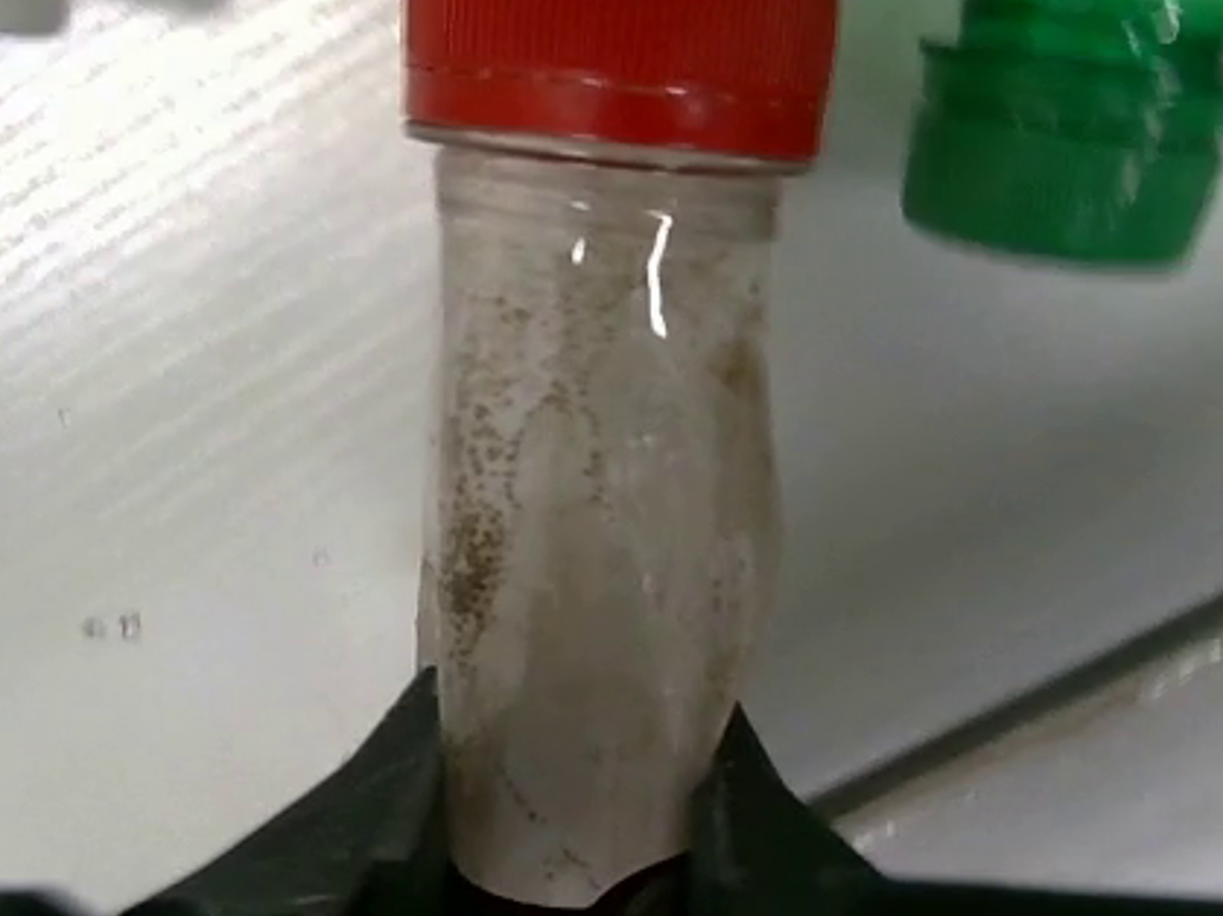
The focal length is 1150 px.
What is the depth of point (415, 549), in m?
0.16
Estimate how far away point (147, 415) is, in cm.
15.1
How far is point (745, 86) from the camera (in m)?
0.09
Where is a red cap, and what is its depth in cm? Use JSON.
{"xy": [623, 30], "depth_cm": 8.2}
